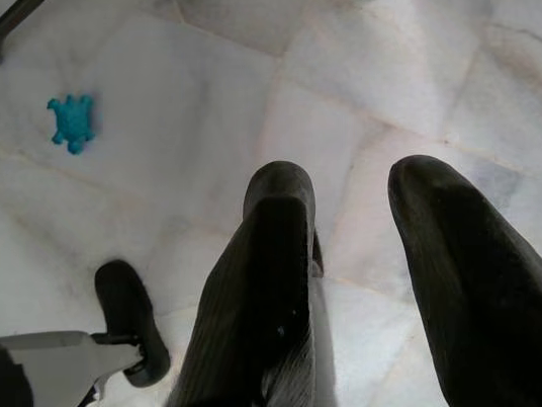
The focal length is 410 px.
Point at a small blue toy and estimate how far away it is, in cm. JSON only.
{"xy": [72, 123], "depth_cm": 63.2}
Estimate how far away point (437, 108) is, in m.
0.641
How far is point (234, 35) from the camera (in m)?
0.651
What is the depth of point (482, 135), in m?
0.638
